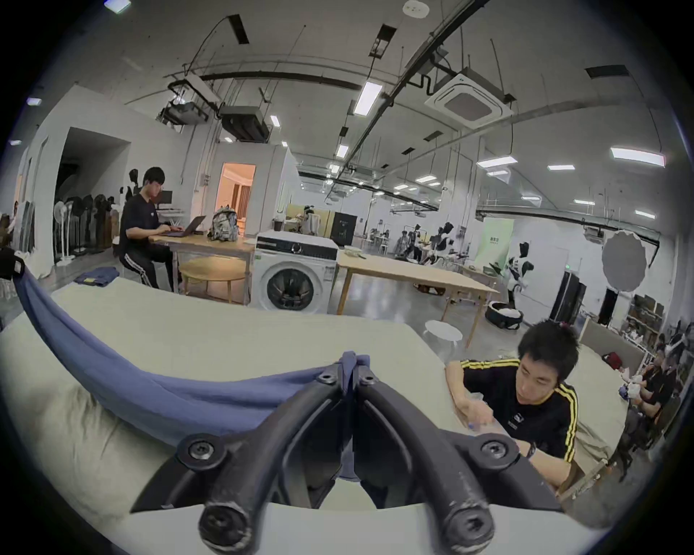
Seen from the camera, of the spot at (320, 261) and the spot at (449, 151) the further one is the spot at (449, 151).
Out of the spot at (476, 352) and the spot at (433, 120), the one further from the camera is the spot at (433, 120).
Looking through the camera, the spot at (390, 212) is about 8.0 m away.
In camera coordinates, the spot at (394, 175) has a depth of 8.0 m.
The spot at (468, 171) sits 5.5 m from the camera.
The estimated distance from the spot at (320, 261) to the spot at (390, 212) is 7.3 m.
